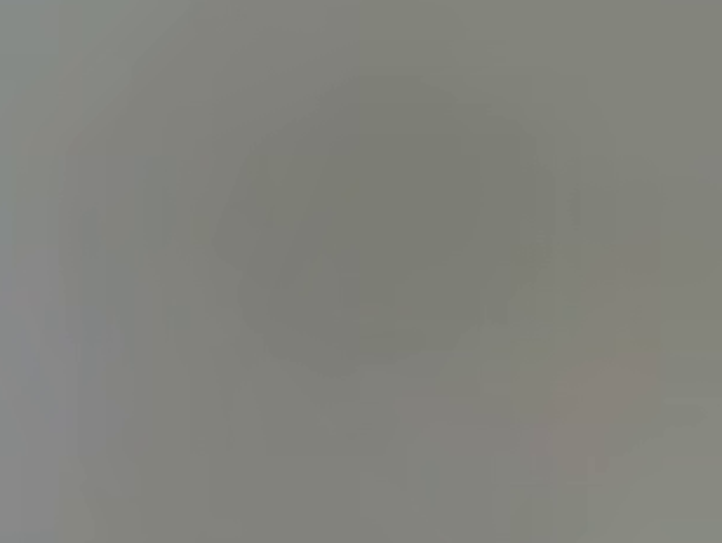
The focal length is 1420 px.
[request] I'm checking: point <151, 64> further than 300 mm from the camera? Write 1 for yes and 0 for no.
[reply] 1
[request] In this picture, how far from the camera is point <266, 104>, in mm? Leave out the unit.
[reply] 463
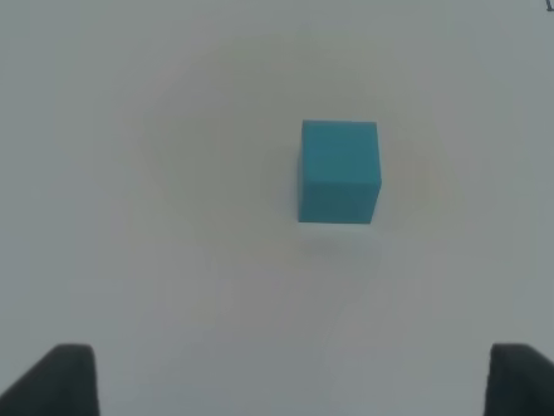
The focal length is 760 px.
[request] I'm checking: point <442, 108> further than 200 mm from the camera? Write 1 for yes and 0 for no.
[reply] 1
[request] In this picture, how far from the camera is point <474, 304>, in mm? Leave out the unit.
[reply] 379
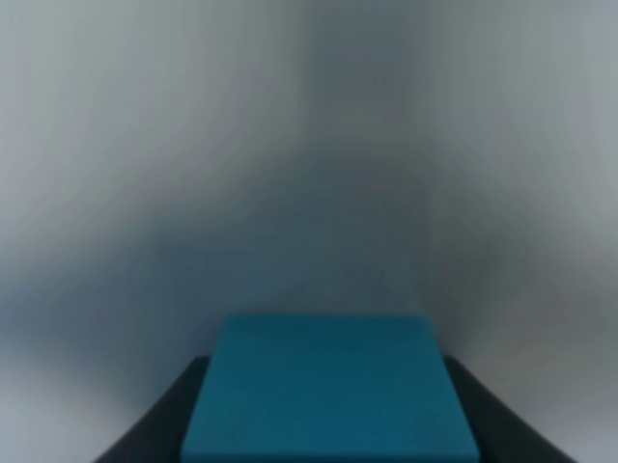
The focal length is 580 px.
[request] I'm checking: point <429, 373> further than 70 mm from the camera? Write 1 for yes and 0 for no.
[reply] 1
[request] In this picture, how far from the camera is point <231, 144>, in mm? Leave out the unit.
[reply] 108
